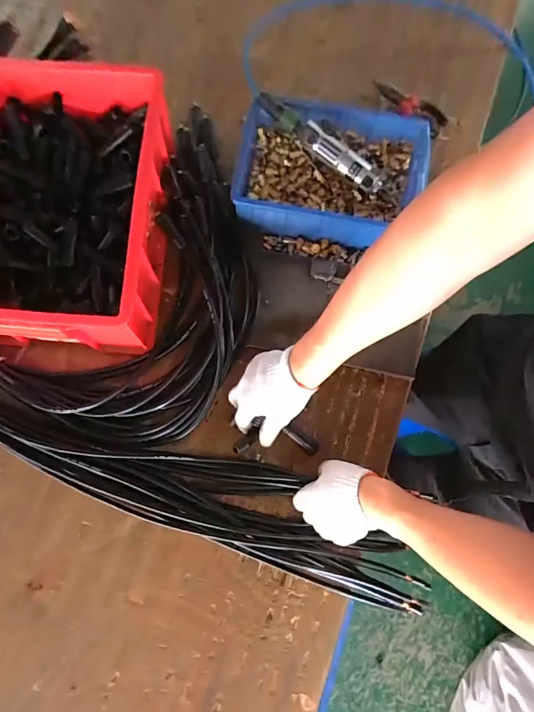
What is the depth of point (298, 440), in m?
0.607
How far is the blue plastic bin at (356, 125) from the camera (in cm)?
65.5
